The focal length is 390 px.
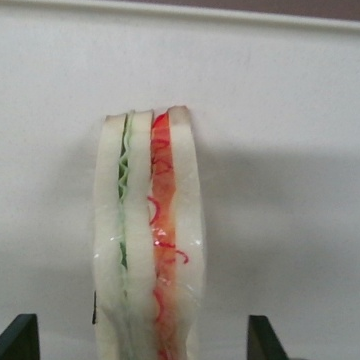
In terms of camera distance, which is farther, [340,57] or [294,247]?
[294,247]

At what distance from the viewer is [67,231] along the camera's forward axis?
231 mm

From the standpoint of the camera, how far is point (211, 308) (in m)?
0.246

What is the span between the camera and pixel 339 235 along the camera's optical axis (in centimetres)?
23.7

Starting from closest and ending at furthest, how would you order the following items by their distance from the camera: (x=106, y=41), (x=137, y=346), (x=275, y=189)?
(x=137, y=346) < (x=106, y=41) < (x=275, y=189)

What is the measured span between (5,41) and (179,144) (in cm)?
10.9

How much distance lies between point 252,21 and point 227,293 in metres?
0.160

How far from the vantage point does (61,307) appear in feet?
0.797

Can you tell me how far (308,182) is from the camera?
0.228m

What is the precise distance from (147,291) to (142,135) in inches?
3.10

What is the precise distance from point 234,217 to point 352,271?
0.278ft

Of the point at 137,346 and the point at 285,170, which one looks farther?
the point at 285,170

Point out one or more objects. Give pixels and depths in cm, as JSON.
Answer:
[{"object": "tray", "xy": [332, 134], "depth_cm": 22.2}, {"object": "sandwich", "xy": [149, 265], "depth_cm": 14.7}]

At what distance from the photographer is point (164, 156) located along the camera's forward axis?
18.0 centimetres

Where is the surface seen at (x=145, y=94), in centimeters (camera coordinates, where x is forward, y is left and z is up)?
(21.4, 1.9, 4.6)

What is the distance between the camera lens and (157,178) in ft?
0.562

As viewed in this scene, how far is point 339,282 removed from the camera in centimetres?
24.4

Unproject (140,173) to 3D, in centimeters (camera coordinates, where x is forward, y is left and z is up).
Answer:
(17.4, 1.8, 0.3)
